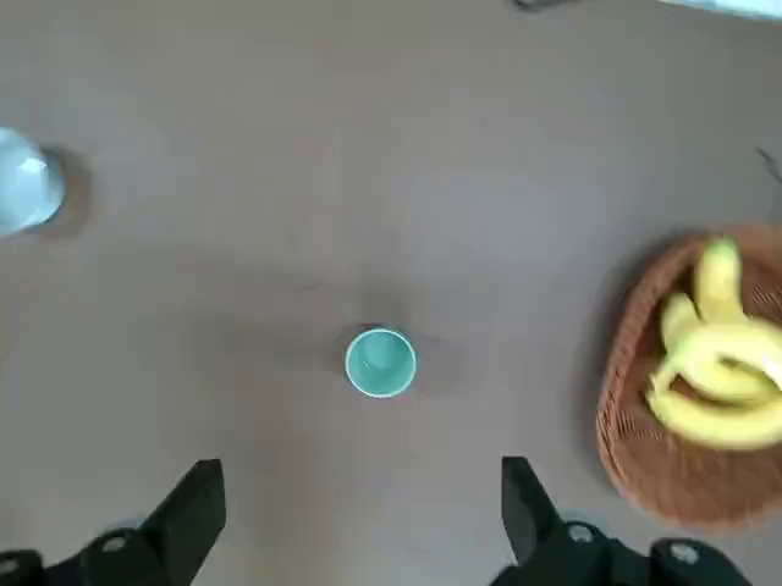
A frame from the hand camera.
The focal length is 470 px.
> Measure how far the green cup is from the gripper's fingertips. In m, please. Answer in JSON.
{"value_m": 0.440}
